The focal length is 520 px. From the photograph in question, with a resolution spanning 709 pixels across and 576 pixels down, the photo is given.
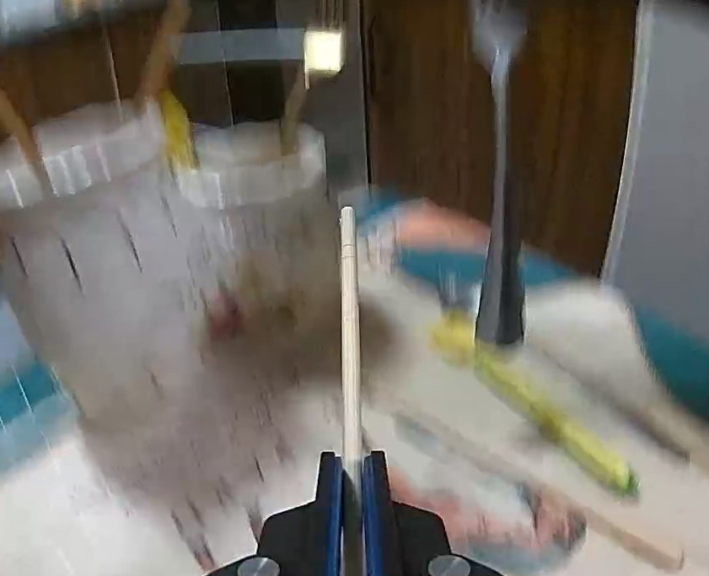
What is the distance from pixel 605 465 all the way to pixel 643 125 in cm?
33.3

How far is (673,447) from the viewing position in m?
0.201

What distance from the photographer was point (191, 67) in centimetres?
107.3

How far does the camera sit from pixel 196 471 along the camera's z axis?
20.8cm

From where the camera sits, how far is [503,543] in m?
0.171

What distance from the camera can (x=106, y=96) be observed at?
1.413 meters

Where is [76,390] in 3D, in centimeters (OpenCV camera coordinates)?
(-13.3, 4.6, 22.0)

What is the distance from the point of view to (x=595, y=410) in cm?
22.6

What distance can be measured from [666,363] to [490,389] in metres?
0.108

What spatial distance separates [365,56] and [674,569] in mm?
737

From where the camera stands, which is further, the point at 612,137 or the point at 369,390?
the point at 612,137

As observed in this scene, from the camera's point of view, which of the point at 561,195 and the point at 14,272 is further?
the point at 561,195

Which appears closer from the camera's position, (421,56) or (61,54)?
(421,56)

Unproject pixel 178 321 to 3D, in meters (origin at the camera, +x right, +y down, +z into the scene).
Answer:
(-0.075, 0.013, 0.213)

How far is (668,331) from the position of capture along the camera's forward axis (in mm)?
271

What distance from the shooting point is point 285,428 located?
22.9cm

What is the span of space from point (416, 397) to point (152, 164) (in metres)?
0.159

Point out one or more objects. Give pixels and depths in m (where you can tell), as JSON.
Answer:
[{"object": "wooden chopstick", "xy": [348, 315], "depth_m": 0.158}, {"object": "printed cloth", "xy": [85, 551], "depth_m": 0.169}, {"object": "white ceramic two-pot holder", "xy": [153, 290], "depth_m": 0.198}, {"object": "steel fork", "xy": [502, 172]}, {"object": "yellow utensil", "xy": [540, 417], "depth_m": 0.222}]
